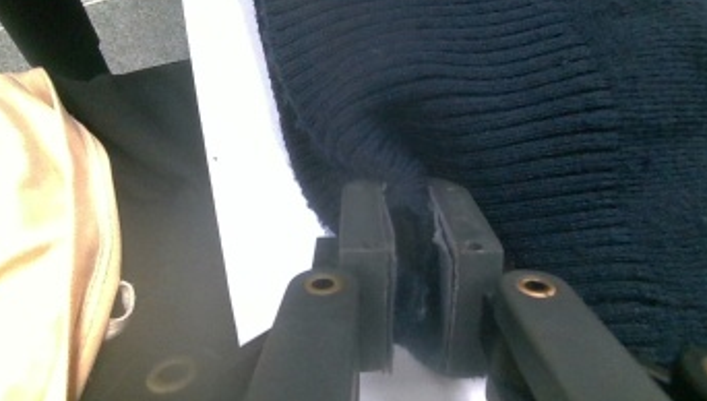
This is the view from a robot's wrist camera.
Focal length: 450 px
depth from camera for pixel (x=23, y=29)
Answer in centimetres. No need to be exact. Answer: 38 cm
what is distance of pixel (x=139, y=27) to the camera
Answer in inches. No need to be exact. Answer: 44 in
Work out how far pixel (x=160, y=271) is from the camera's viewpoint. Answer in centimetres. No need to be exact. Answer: 23 cm
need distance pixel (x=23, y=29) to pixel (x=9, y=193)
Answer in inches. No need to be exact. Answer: 10 in
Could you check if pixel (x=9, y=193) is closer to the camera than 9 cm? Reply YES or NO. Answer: NO
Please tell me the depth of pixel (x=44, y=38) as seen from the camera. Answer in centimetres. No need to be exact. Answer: 39 cm
